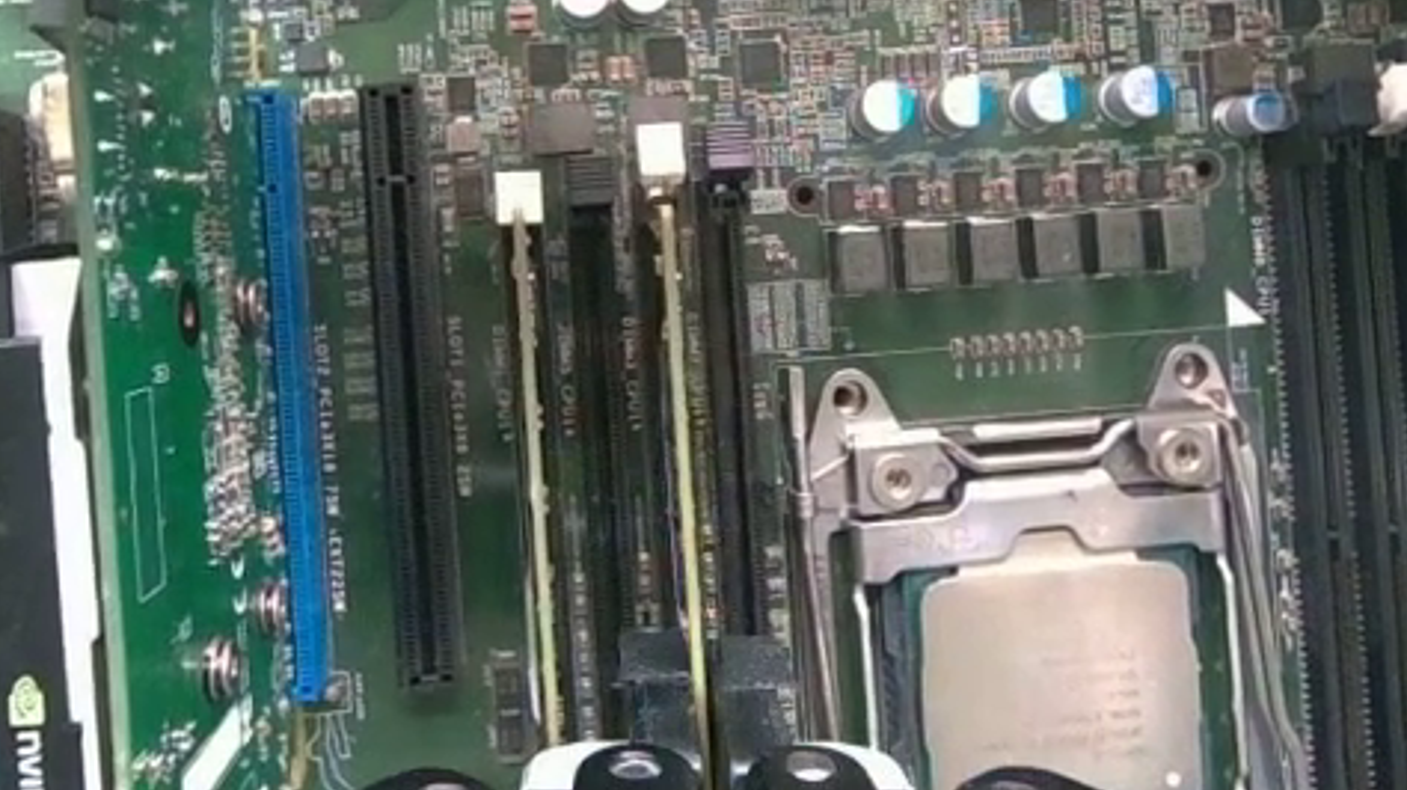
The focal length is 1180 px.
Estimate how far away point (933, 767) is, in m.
0.18
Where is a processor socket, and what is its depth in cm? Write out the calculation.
Pixel: (1052, 648)
Opposite edges: (921, 672), (1197, 672)
Span in the image = 1197 − 921 = 276 px
Real span ≈ 4.4 cm
Depth = focal length × real span ÷ span in the image = 1180 × 4.4 ÷ 276 = 18.8 cm
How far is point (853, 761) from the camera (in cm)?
11.5
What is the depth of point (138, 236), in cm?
12.2
